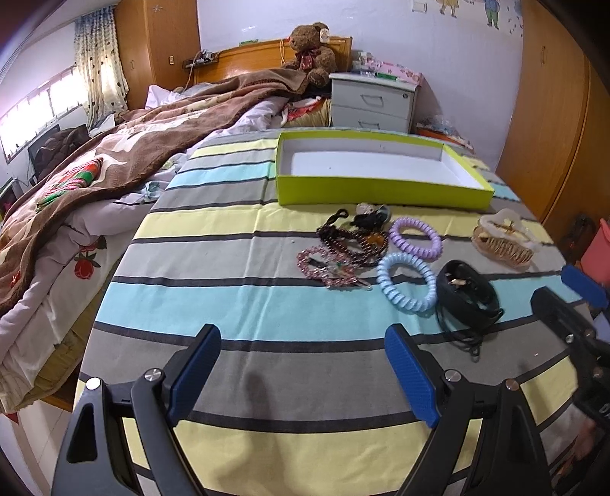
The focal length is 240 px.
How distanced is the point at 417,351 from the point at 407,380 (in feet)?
0.044

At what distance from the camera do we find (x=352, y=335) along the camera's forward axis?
0.480ft

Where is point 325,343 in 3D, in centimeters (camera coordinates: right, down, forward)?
(1.5, 5.2, 14.3)

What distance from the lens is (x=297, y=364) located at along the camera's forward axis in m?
0.135

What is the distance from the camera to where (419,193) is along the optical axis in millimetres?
224

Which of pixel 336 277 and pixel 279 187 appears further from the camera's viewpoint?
pixel 279 187

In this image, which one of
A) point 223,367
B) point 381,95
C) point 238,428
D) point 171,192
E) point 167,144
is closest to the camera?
point 238,428

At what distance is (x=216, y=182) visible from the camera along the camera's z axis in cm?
28.0

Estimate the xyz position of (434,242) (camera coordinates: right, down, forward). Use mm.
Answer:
(126, -19, 196)

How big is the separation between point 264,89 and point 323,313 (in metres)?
1.010

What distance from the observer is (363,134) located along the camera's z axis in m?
0.314

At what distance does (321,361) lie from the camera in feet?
0.444

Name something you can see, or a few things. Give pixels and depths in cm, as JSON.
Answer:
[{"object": "green box", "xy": [381, 198], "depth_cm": 23.2}]

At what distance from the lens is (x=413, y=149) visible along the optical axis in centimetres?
32.3

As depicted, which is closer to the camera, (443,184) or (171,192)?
(443,184)

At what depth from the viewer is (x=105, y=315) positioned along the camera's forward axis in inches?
6.00

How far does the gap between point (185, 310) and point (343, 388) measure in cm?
12.4

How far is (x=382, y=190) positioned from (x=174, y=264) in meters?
0.215
